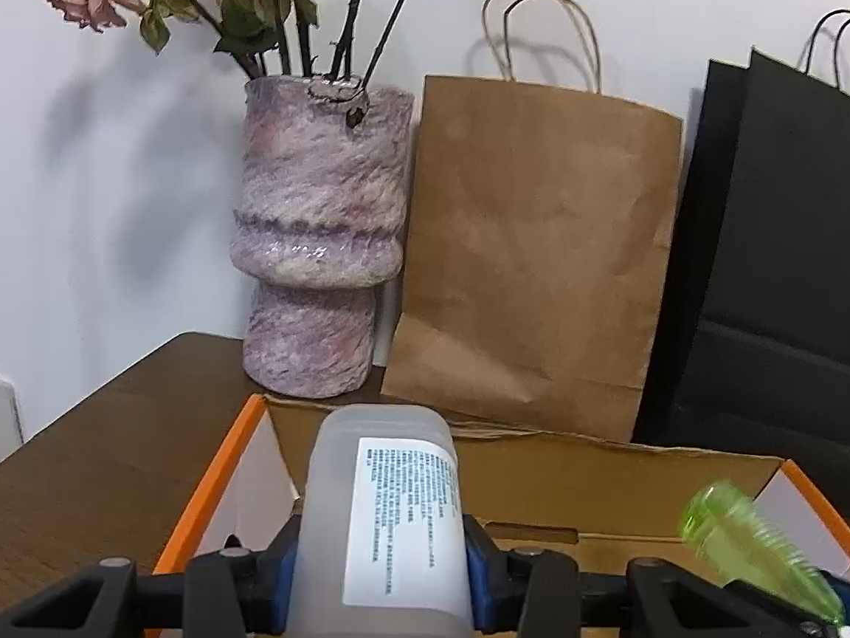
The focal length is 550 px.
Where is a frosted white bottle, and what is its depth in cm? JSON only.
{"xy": [380, 603], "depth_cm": 10.5}
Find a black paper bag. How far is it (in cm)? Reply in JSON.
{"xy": [823, 230], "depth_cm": 29.0}
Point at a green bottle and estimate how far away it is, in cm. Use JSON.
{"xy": [724, 526], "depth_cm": 18.1}
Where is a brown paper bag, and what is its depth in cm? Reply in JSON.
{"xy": [544, 193], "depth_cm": 38.2}
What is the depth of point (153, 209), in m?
0.529
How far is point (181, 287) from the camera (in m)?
0.560
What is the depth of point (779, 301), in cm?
31.9
